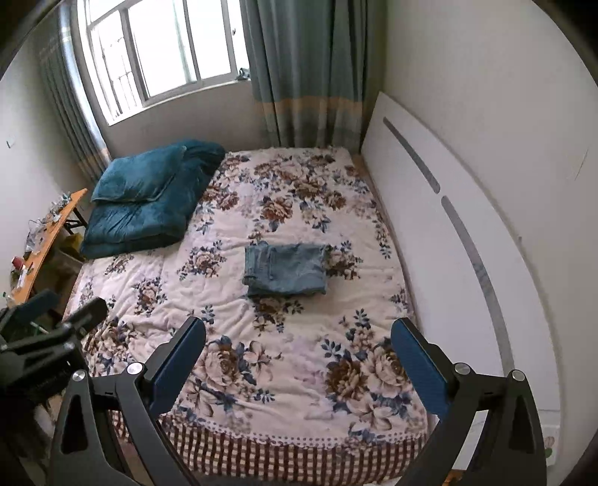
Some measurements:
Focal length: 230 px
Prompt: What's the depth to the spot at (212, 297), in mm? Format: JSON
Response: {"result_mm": 906}

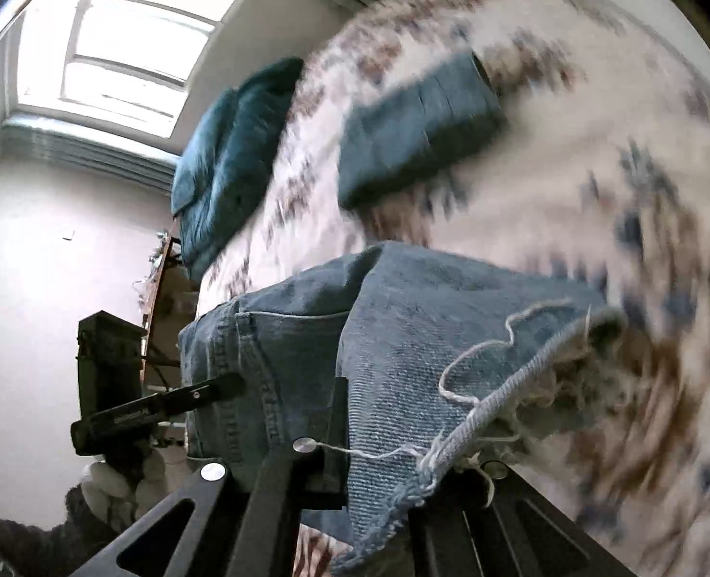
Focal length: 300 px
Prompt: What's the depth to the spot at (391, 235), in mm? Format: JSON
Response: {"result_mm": 410}

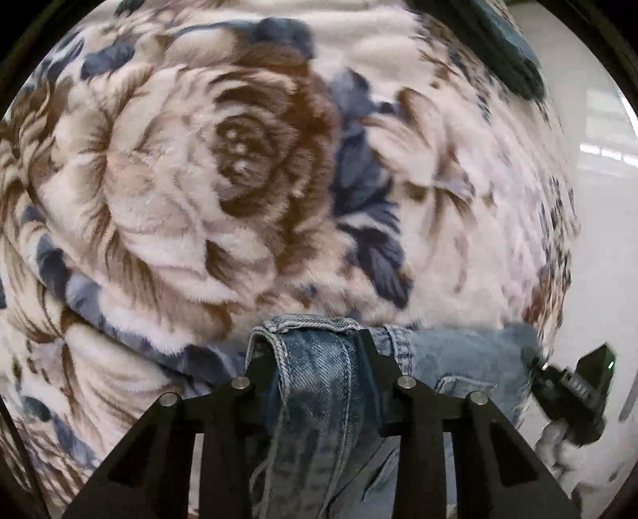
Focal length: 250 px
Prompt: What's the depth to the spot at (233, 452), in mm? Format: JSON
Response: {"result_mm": 47}

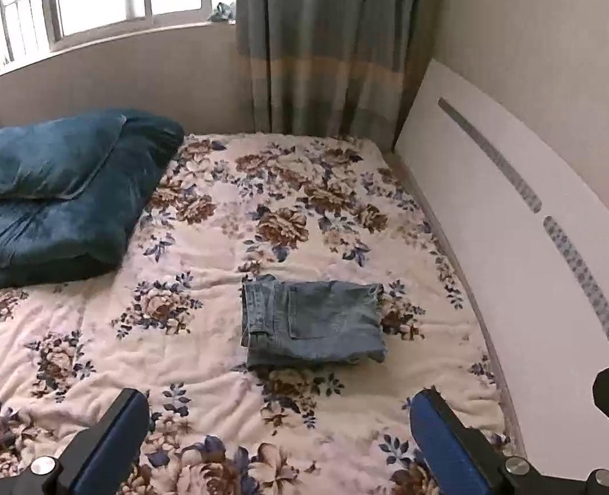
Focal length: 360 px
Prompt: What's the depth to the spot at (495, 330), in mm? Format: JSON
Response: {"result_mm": 902}

